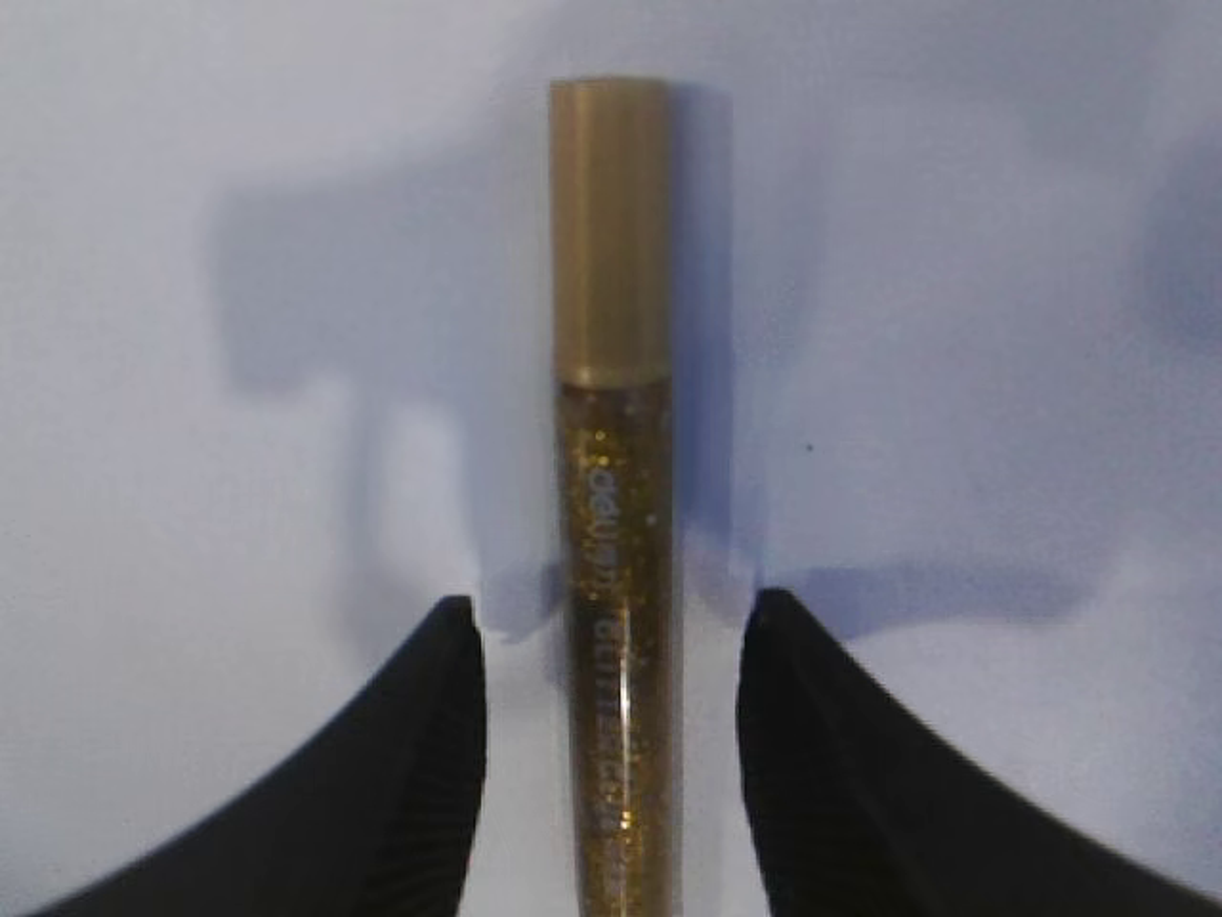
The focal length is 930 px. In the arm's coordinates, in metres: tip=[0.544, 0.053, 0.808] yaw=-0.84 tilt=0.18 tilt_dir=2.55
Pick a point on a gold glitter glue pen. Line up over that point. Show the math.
Gold glitter glue pen: pixel (608, 123)
Where the gripper would land: (605, 618)
Gap right in the picture ~ -0.002 m
Gap up in the picture ~ 0.061 m
Picture right, in the arm's axes = (cos(yaw), sin(yaw)) = (cos(-0.84), sin(-0.84)) = (0.667, -0.745)
Picture up, in the arm's axes = (-sin(yaw), cos(yaw)) = (0.745, 0.667)
Move = gap right * picture right + gap up * picture up = -0.002 * (0.667, -0.745) + 0.061 * (0.745, 0.667) = (0.044, 0.042) m
Goal = tip + move = (0.544, 0.053) + (0.044, 0.042) = (0.588, 0.095) m
Distance to move = sqrt(0.044**2 + 0.042**2) = 0.061 m
Lined up before moving (within 0.02 m)? 0.061 >= 0.02, so no
